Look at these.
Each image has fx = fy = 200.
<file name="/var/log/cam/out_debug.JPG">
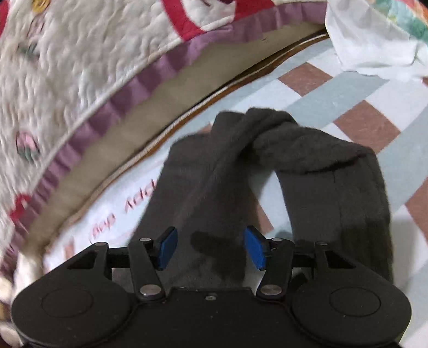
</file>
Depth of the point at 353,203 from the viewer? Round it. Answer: Approximately 13 cm.
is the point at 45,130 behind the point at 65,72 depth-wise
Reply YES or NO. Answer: YES.
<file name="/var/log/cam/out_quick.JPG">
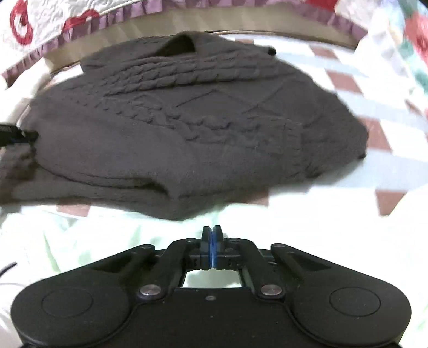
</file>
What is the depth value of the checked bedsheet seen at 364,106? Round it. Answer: Somewhere near 25 cm.
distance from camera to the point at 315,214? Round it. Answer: Around 17 cm.
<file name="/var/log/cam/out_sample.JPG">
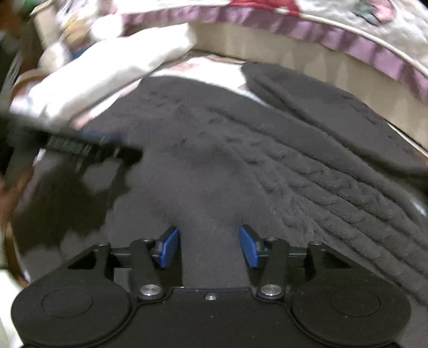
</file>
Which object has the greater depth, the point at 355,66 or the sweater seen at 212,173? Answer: The point at 355,66 is more distant.
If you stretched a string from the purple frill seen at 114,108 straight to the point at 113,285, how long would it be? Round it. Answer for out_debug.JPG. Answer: Somewhere around 31 cm.
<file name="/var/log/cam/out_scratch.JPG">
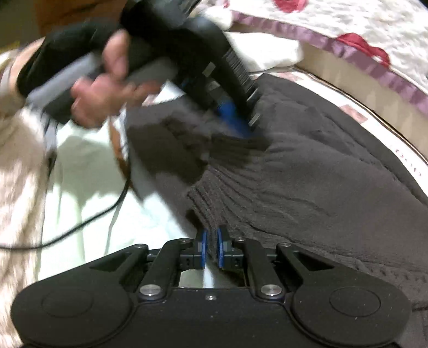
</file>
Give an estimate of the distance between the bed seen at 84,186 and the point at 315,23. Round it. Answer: 61 cm
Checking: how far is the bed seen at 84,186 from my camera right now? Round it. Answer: Depth: 19 cm.
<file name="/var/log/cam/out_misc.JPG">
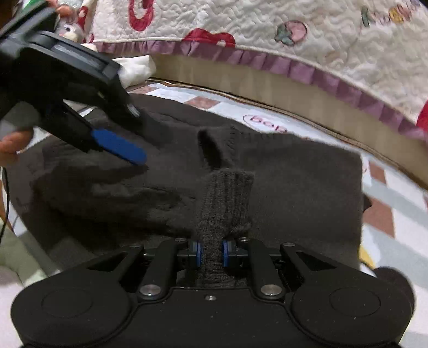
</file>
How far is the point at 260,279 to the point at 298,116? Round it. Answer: Roughly 43 cm.
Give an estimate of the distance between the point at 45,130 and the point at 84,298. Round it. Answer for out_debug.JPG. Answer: The distance is about 36 cm.
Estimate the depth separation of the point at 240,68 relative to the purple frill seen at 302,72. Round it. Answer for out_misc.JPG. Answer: Depth difference is 8 cm.
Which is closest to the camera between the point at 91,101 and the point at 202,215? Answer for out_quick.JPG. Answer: Closer: the point at 202,215
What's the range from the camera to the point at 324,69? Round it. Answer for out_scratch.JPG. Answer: Somewhere near 44 cm.
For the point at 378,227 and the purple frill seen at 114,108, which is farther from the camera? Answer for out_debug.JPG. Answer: the purple frill seen at 114,108
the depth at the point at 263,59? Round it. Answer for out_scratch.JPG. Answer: Roughly 42 cm from the viewpoint.
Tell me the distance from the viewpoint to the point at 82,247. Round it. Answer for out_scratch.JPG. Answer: Somewhere near 15 cm.
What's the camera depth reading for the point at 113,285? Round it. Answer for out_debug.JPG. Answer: About 5 cm from the camera.
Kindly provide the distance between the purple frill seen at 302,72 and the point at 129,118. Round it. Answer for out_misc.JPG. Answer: Around 38 cm.
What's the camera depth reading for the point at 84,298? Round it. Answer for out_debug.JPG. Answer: The point at 84,298 sits about 4 cm away.
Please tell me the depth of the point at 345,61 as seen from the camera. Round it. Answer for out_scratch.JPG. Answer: About 37 cm.
